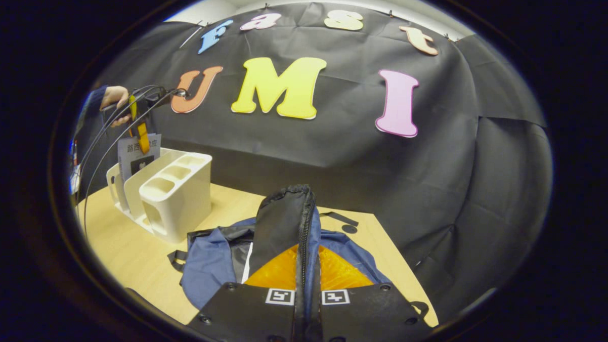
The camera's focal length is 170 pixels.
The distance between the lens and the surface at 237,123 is 60.2 centimetres.
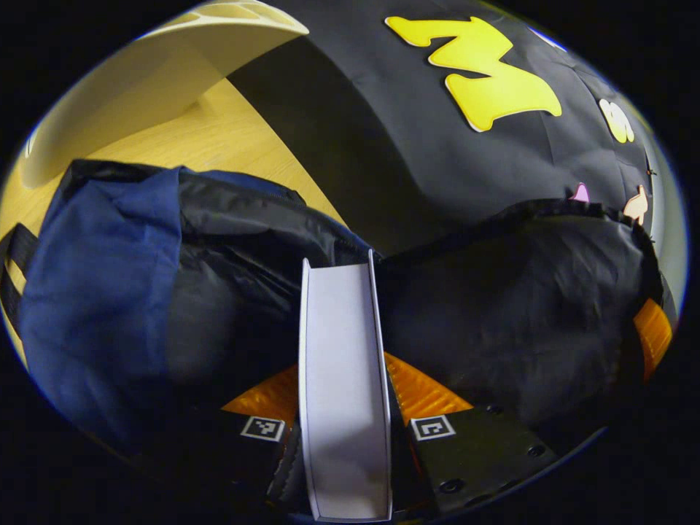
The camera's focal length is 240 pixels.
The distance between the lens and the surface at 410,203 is 44.0 centimetres.
